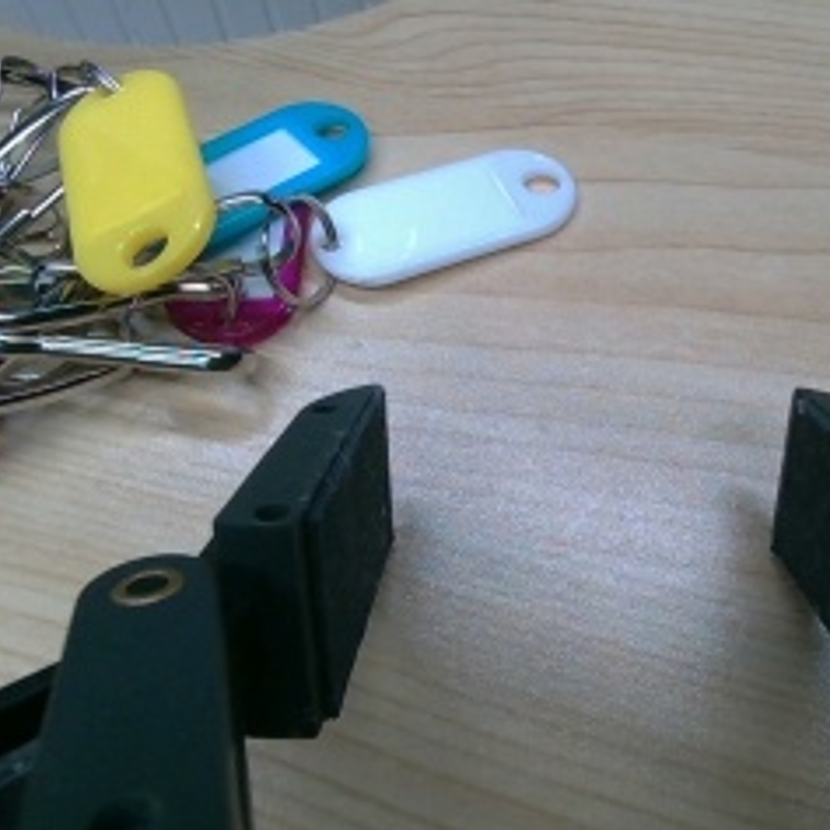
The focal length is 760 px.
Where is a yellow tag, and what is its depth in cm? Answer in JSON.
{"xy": [141, 204], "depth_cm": 10.9}
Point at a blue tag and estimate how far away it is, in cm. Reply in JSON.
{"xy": [285, 155], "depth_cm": 13.6}
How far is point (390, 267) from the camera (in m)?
0.126
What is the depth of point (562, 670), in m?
0.099
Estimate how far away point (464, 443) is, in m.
0.115
